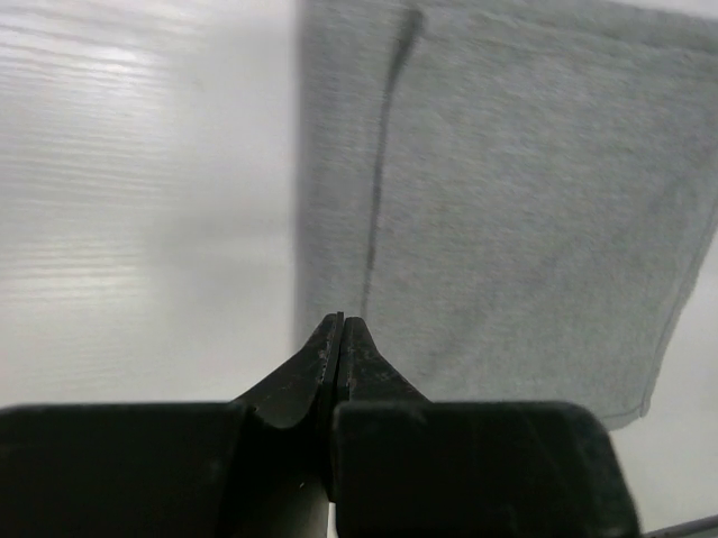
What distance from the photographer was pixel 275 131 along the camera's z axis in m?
0.174

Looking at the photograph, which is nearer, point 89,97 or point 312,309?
point 89,97

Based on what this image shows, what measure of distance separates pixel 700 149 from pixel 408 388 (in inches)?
9.88

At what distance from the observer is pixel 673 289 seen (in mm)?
275

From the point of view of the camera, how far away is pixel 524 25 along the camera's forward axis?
0.607 feet

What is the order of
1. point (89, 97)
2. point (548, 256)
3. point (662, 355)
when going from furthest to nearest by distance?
point (662, 355), point (548, 256), point (89, 97)

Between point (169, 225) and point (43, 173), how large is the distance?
0.045m

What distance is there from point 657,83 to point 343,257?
17.7cm

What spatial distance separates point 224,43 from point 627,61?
181 mm

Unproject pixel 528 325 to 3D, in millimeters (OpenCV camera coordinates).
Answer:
(96, 32, 248)

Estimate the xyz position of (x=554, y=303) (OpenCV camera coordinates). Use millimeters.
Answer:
(112, 20, 249)

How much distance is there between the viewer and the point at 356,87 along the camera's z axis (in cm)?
17.6

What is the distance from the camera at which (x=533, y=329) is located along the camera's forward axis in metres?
0.251

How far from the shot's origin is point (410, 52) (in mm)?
176

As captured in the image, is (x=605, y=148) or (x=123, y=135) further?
(x=605, y=148)

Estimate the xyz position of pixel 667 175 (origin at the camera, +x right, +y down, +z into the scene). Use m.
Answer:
(0.169, -0.051, 0.238)

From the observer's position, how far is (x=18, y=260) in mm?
165

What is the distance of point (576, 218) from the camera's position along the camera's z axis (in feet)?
0.753

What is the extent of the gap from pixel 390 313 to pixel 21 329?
0.157 metres

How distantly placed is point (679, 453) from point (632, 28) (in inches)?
13.19

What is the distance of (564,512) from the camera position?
0.029 meters

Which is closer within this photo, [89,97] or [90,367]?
[89,97]

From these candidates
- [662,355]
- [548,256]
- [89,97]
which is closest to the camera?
[89,97]
